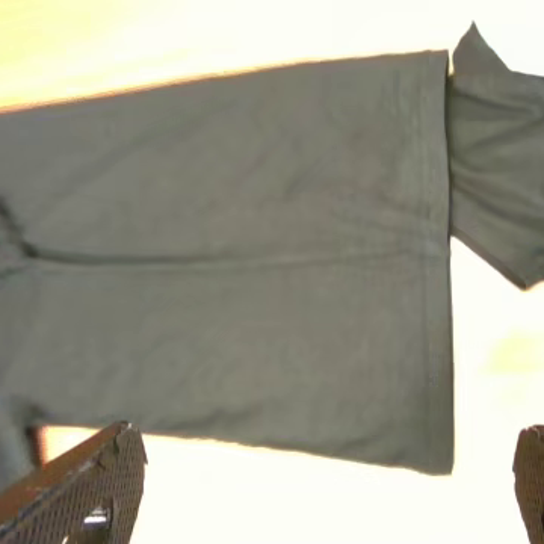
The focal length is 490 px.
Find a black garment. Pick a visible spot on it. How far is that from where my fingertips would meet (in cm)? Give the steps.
Where the fingertips would meet: at (327, 449), depth: about 9.5 cm
Black garment: at (153, 257), depth: about 44.6 cm
Ahead = object depth - fingertip depth = 44.6 - 9.5 = 35.1 cm
Right of the fingertips: about -15.9 cm
Down from the fingertips: about -4.6 cm
Distance = sqrt(ahead^2 + right^2 + down^2) = sqrt(35.1^2 + (-15.9)^2 + (-4.6)^2) = 38.8 cm
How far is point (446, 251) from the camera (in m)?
0.37
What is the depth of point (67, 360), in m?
0.47
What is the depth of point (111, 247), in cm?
45.9
